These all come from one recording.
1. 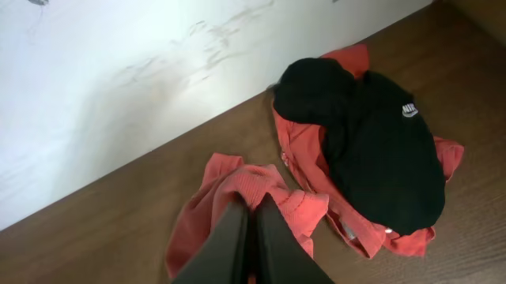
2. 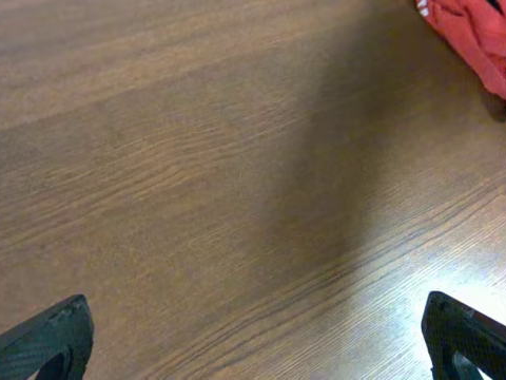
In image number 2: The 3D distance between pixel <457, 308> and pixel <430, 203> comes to 32.4 cm.
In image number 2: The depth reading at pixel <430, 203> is 36.9 cm.
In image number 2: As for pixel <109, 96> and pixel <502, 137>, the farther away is pixel <502, 137>.
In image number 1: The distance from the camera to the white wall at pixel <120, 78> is 38.6 cm.
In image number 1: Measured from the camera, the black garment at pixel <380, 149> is 36.7 cm away.
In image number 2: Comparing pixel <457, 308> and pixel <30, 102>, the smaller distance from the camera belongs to pixel <457, 308>.
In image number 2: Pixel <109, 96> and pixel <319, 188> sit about 22.3 cm from each other.
